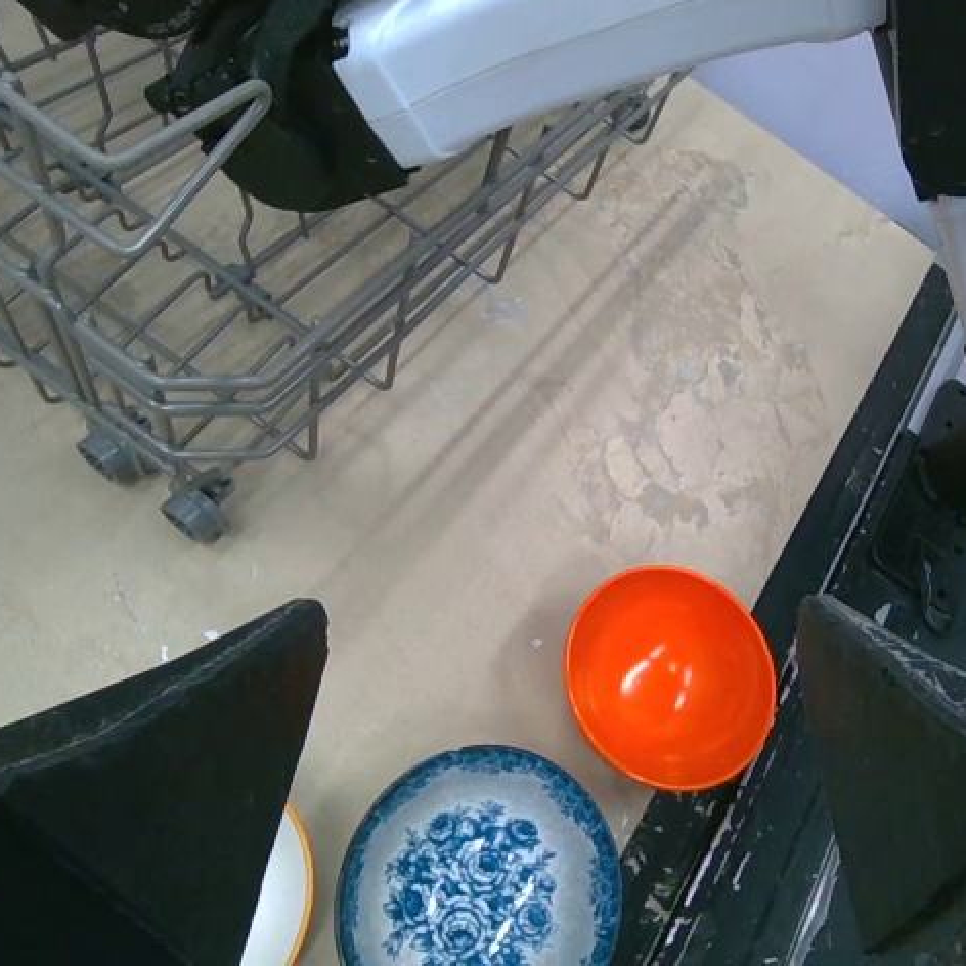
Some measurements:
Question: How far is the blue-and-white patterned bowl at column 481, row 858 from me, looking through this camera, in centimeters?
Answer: 37.5 cm

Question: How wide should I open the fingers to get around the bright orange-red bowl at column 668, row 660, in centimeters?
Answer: 10.9 cm

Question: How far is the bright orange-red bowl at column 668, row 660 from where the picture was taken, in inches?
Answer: 17.0 in

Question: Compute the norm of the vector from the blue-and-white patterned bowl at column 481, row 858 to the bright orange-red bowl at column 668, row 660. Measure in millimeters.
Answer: 136 mm

